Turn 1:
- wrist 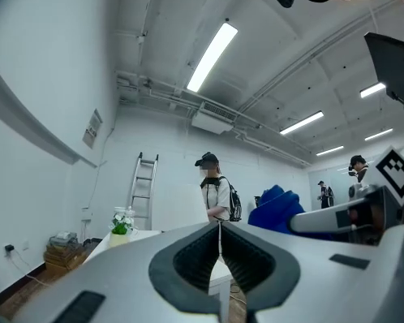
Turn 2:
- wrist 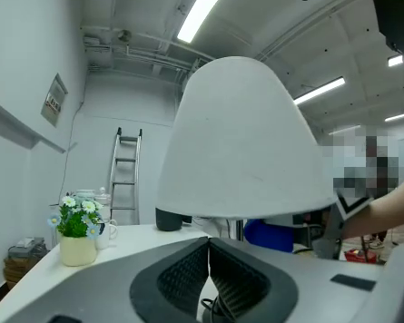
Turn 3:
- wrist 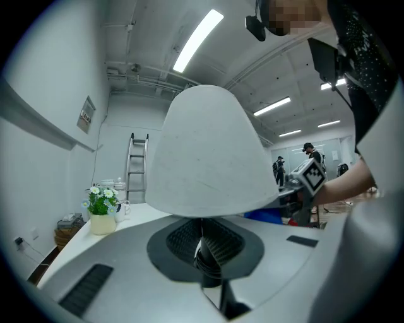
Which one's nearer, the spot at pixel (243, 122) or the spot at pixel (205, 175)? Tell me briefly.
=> That's the spot at pixel (205, 175).
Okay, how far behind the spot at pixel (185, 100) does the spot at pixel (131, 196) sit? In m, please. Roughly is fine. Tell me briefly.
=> Depth difference is 1.7 m.
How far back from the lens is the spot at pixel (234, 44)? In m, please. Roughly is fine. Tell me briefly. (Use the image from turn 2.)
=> About 2.1 m.
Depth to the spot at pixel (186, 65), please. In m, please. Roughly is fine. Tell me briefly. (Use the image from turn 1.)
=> 1.8 m from the camera.
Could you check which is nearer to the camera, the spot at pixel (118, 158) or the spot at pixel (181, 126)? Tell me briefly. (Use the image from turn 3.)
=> I'd say the spot at pixel (181, 126).
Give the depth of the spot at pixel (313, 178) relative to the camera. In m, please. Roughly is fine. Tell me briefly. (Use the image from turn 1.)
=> Close to 4.7 m.
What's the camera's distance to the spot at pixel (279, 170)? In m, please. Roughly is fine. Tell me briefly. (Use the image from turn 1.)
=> 4.4 m, roughly.
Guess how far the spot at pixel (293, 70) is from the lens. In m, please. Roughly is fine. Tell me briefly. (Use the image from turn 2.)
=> The camera is 2.6 m from the spot at pixel (293, 70).
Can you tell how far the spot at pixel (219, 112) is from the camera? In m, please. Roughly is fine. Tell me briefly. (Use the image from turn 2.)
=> The camera is 0.1 m from the spot at pixel (219, 112).
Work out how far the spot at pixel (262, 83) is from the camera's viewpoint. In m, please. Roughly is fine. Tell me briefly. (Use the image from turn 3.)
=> Around 2.2 m.
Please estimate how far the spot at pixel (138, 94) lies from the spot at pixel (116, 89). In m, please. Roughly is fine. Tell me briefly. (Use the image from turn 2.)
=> My estimate is 0.4 m.
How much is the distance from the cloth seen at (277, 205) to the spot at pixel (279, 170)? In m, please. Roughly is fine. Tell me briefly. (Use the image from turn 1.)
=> Just about 5.2 m.
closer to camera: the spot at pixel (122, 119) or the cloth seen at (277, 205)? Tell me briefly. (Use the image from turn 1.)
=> Pretty sure it's the cloth seen at (277, 205).
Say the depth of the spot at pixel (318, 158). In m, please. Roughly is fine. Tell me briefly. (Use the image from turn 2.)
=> It's roughly 0.1 m from the lens.
